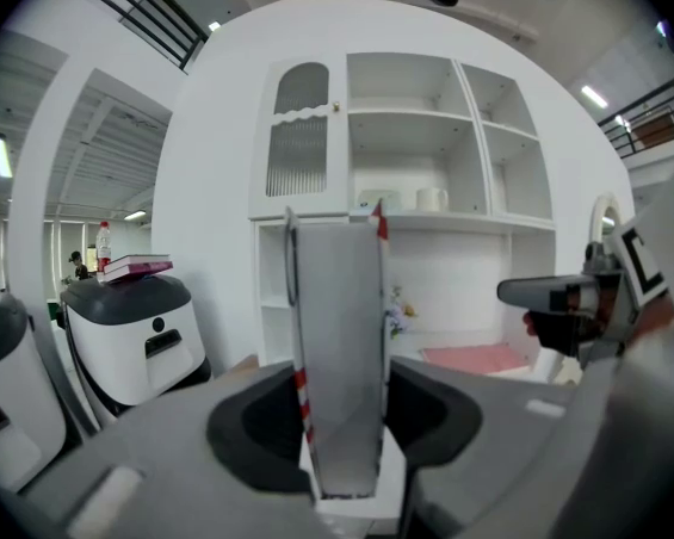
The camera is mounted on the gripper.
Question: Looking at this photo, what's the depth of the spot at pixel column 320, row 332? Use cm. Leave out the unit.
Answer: 8.7

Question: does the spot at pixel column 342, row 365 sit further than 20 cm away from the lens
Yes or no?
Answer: No.

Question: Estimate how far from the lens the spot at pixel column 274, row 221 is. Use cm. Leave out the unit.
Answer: 51.2

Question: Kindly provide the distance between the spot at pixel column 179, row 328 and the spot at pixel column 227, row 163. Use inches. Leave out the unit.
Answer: 32.8

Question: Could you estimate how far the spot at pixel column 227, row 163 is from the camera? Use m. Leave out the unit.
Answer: 0.775

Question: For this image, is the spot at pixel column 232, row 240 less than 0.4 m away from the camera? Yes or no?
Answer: No.

